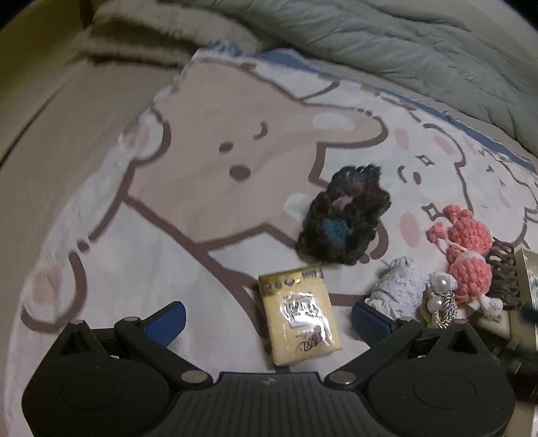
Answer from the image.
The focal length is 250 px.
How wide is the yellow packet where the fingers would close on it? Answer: 5.3 cm
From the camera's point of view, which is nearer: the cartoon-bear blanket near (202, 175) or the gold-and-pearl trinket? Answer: The gold-and-pearl trinket
